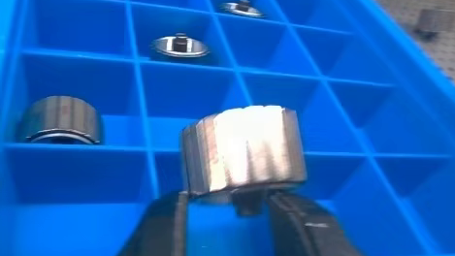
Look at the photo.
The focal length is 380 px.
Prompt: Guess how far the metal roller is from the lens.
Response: ~3.8 in

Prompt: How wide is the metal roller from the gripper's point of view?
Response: ~1.3 in

